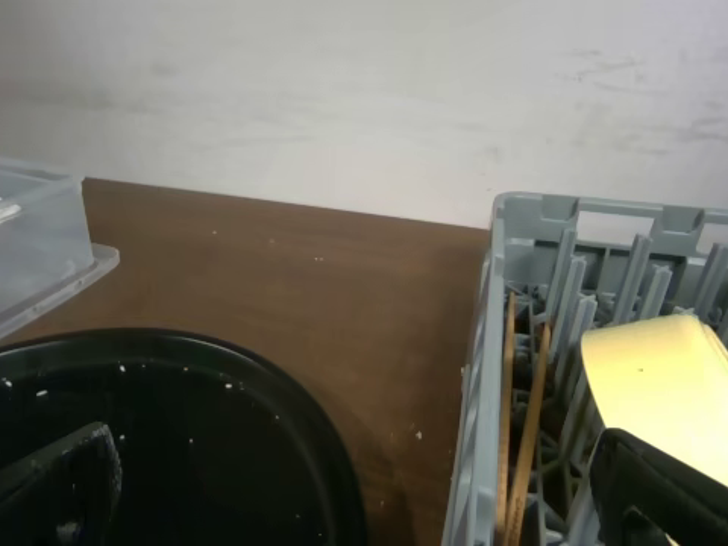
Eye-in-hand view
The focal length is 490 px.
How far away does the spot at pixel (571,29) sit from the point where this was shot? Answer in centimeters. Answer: 49.9 cm
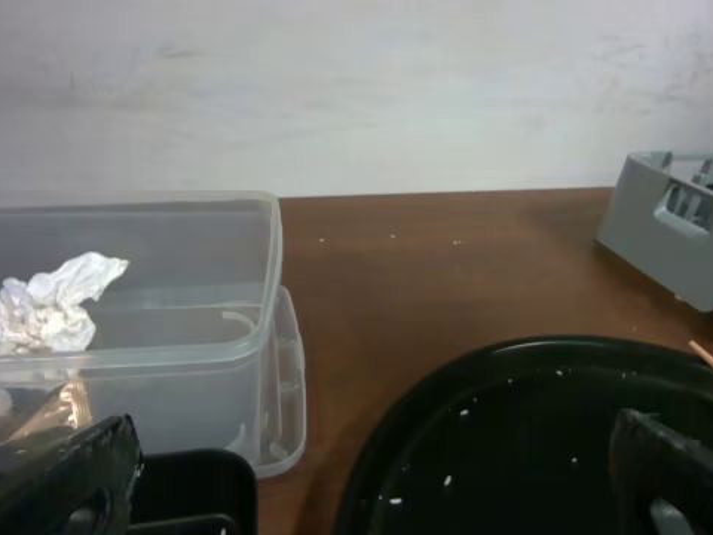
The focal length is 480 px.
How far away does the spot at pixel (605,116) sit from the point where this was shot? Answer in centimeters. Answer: 65.4 cm
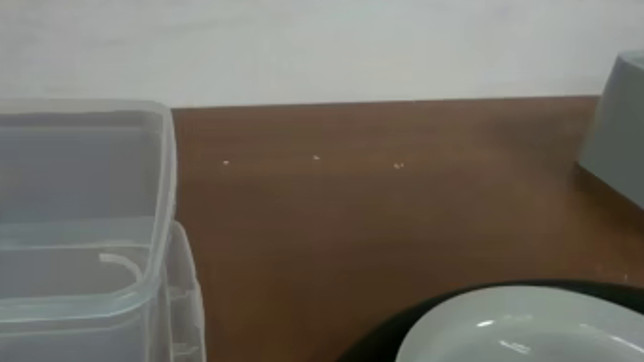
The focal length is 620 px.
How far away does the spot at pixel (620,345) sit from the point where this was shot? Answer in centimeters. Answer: 34.8 cm
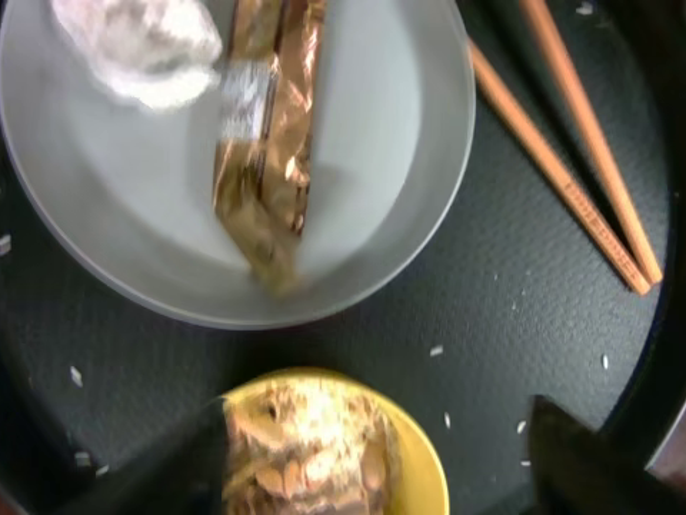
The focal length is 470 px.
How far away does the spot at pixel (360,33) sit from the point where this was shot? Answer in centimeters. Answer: 21.0 cm
